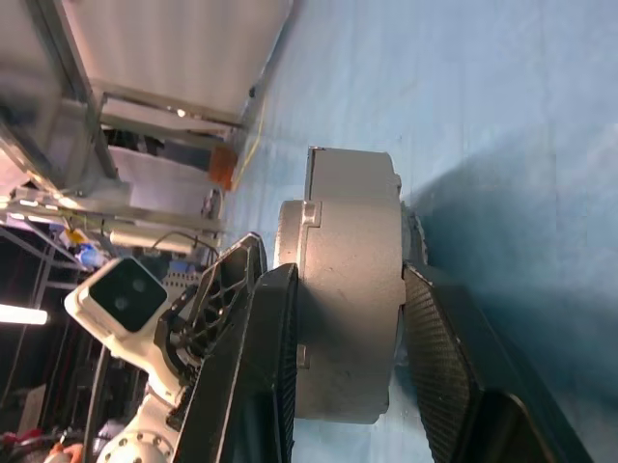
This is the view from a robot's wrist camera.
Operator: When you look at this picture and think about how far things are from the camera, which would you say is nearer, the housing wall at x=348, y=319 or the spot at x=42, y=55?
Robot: The housing wall at x=348, y=319.
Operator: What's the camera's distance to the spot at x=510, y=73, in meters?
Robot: 0.135 m.
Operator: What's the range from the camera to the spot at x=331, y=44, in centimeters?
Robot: 39.7 cm.
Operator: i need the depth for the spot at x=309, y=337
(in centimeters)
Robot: 9.3 cm.
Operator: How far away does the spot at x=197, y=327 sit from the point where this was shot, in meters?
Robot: 0.220 m.
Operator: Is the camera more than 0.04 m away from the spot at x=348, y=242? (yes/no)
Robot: Yes.
